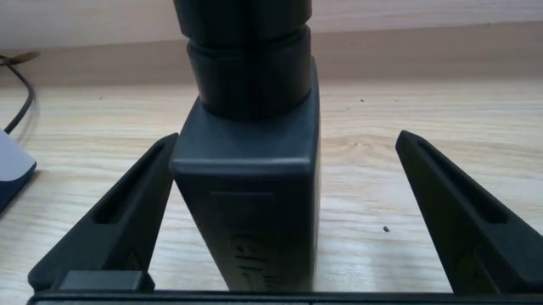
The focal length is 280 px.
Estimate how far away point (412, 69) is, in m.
0.278
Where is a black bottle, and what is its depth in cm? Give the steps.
Pixel: (243, 165)
Opposite edges: (176, 145), (318, 145)
Apparent size = 318 - 176 = 142 px
Physical size ≈ 3.4 cm
Depth = focal length × physical size / apparent size = 280 × 3.4 / 142 = 6.7 cm
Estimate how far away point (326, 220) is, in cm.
16.7
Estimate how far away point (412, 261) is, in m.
0.145
